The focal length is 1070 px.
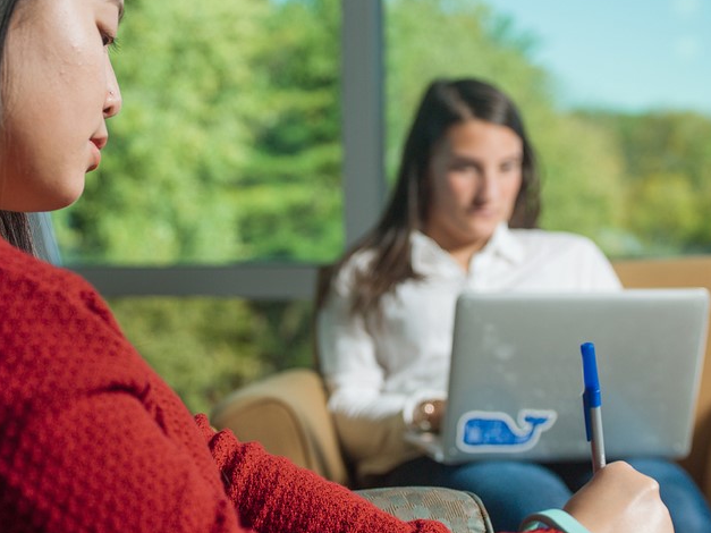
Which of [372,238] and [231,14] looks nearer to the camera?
[372,238]

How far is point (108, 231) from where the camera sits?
3470 millimetres

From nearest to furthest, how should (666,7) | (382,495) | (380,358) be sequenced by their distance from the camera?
(382,495)
(380,358)
(666,7)

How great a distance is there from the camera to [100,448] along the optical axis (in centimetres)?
61

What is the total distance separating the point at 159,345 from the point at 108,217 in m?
0.46

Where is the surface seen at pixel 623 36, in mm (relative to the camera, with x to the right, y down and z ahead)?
(764, -657, 3097)

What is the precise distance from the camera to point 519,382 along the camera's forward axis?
5.80ft

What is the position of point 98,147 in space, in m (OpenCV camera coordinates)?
(-0.22, -0.10, 0.92)

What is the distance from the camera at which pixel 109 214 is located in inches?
137

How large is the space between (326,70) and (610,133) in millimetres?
867

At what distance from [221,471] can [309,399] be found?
3.60 ft

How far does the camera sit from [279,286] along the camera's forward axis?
3.13m

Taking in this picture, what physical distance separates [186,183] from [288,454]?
167 cm

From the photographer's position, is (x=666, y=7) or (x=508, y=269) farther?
(x=666, y=7)

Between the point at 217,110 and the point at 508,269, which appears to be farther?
the point at 217,110

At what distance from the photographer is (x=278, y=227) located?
3.36m

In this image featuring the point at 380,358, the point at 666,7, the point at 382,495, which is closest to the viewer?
the point at 382,495

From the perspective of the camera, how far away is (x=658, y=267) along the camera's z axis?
245cm

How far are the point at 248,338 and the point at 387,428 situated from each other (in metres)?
1.45

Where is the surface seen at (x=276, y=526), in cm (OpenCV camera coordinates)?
(-8, 25, 102)

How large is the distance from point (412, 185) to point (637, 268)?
0.55m

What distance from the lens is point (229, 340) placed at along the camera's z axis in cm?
348

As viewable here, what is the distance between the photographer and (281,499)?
103 cm
